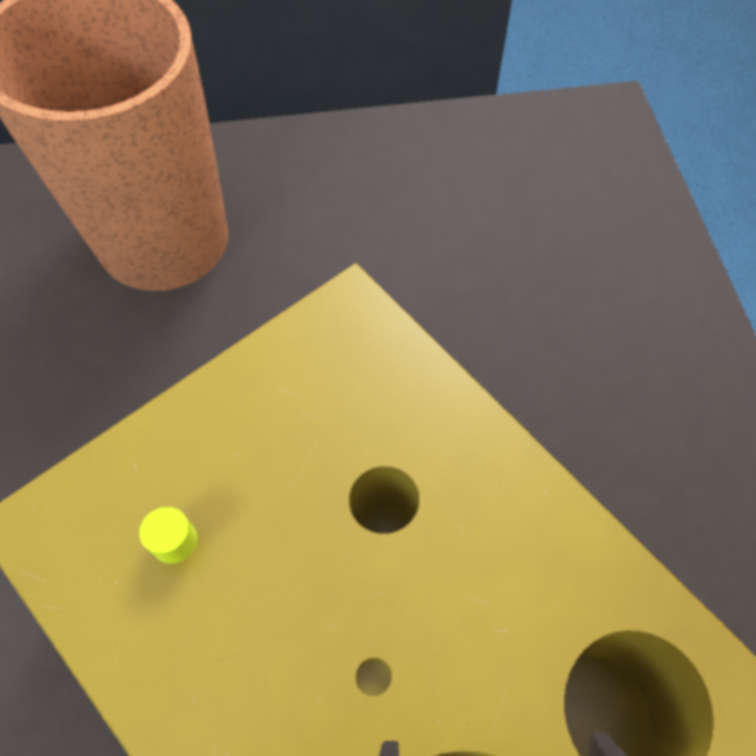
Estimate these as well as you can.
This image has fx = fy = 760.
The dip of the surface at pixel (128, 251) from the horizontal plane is 86°.
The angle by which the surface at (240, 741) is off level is 0°.
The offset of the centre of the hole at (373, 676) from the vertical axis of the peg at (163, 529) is 6cm.
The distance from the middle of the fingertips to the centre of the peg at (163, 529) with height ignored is 9cm.
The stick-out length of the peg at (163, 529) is 1cm.
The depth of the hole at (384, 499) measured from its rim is 4cm.
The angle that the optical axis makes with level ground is 63°.
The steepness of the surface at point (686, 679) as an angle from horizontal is 90°.
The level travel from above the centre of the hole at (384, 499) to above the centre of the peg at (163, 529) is 6cm.
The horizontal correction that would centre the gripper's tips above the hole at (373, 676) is 3cm.
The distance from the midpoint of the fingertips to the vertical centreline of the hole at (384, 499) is 7cm.
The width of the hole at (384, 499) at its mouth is 2cm.
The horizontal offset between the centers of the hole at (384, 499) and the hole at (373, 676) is 5cm.
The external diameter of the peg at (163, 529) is 1cm.
